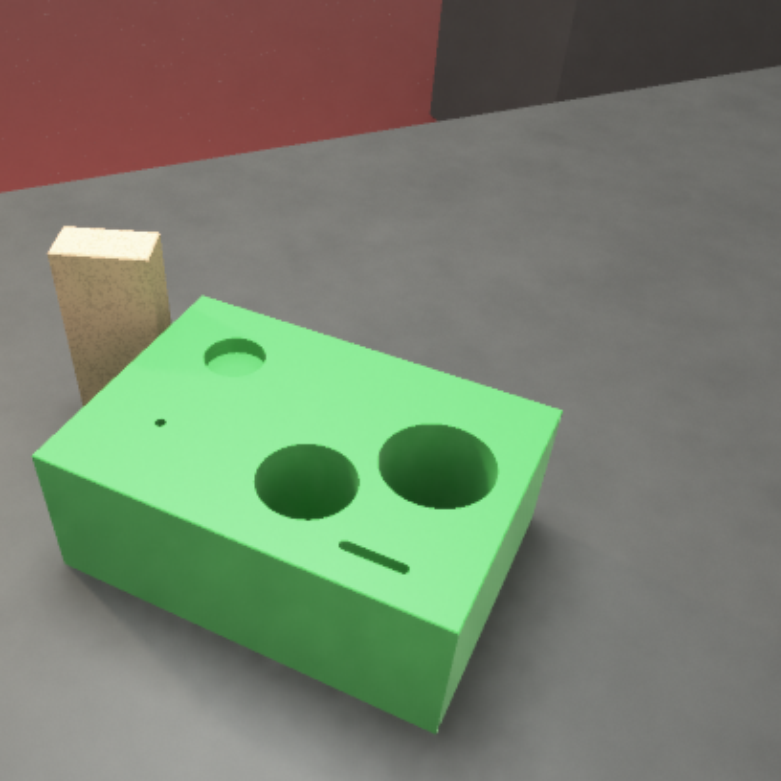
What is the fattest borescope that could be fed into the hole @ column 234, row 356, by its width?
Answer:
28 mm
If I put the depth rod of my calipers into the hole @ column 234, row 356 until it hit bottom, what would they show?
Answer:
9 mm
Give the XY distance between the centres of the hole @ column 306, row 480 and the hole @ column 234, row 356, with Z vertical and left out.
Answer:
83 mm
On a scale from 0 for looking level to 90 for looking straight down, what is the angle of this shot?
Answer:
40°
